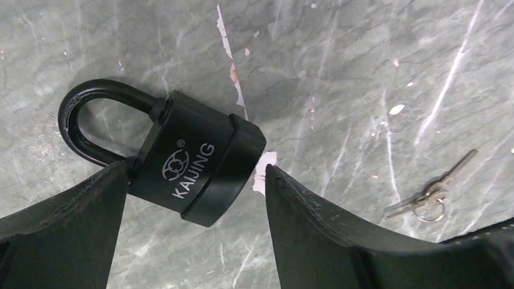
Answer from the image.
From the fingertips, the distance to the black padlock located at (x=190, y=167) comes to 0.1 in.
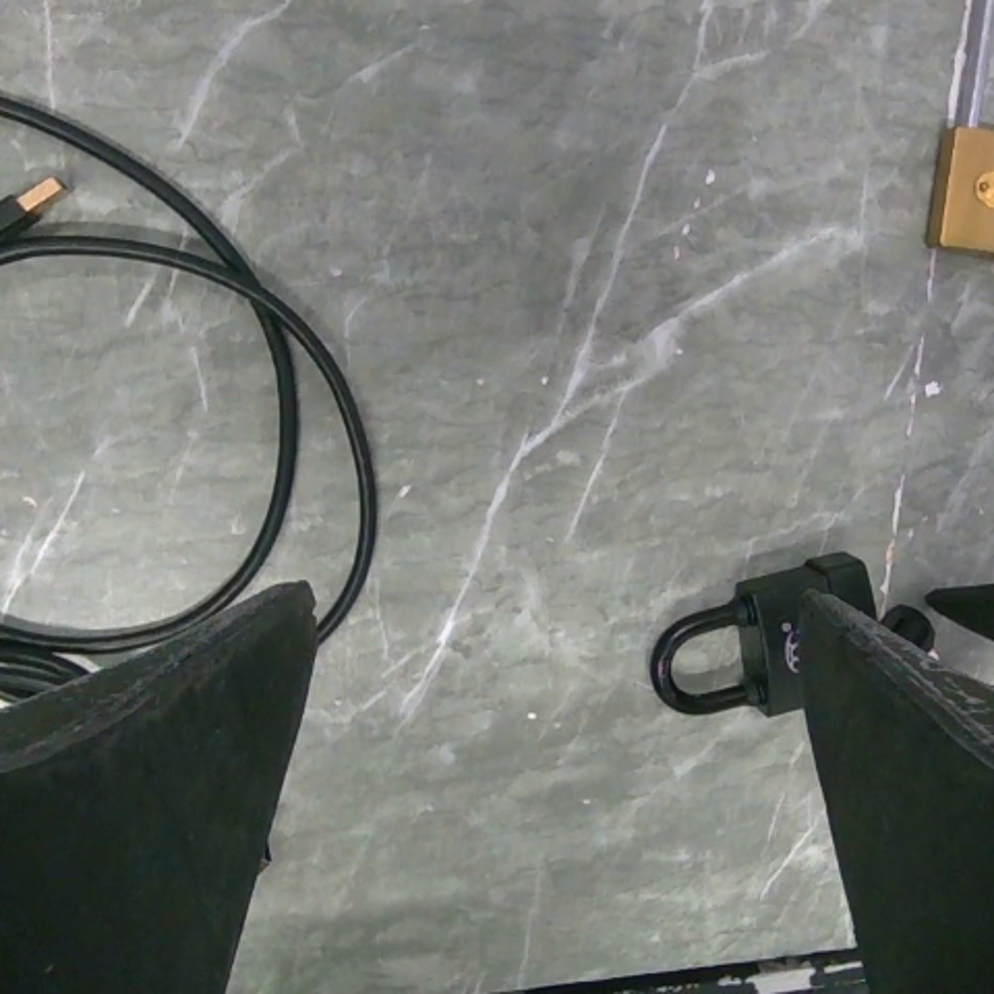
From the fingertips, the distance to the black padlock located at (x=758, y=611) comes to 7.9 in.
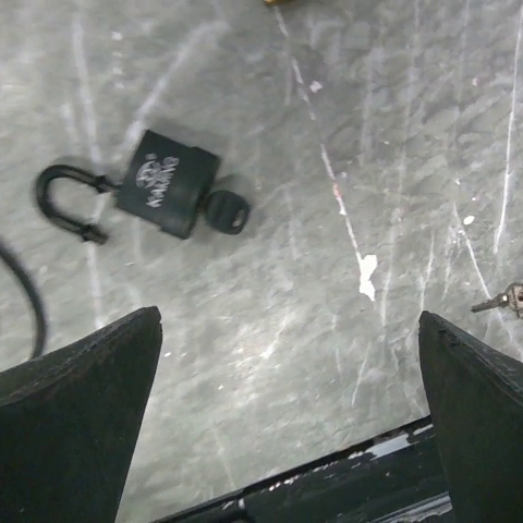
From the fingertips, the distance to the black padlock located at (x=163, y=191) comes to 6.6 in.
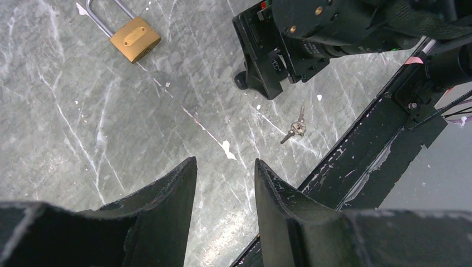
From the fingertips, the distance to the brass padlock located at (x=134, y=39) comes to 11.1 in.
